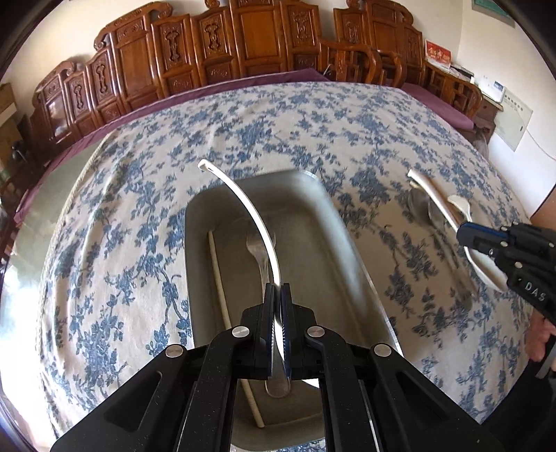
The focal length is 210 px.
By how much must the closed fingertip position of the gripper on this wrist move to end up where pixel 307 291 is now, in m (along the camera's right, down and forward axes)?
(0.026, 0.014, 0.053)

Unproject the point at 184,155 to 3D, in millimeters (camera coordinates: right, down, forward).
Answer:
(-155, -134, 312)

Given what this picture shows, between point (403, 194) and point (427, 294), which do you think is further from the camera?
point (403, 194)

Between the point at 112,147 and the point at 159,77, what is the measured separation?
81.8 centimetres

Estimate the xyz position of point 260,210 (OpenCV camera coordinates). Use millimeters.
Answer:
(-18, -27, 221)

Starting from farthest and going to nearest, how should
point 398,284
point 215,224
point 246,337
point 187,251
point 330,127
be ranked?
point 330,127
point 215,224
point 398,284
point 187,251
point 246,337

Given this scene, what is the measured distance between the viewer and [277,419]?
4.87 inches

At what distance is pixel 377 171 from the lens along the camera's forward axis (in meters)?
0.269

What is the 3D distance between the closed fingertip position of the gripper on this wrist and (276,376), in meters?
0.077

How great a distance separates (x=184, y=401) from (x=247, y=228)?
7.03 inches

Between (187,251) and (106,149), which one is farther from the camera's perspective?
(106,149)

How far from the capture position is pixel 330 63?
80.7cm

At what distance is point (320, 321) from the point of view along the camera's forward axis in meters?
0.169

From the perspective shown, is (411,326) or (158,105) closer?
(411,326)

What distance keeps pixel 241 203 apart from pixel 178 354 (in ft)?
0.540

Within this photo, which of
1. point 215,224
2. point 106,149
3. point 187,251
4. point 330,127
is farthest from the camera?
point 106,149

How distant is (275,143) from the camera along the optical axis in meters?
0.310

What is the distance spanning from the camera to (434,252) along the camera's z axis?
0.196 m

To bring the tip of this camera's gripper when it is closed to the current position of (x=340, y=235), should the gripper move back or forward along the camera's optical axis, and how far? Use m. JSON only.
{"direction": "forward", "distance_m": 0.032}

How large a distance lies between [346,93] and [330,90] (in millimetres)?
44

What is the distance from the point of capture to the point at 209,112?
404mm

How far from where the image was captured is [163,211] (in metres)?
0.246

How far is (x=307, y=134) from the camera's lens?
325mm

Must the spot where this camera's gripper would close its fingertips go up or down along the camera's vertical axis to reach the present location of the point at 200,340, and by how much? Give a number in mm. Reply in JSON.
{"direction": "down", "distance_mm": 32}

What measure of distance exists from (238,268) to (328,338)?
136 millimetres

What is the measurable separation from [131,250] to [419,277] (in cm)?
32.6

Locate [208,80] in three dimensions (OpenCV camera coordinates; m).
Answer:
(-0.375, -0.850, 0.887)
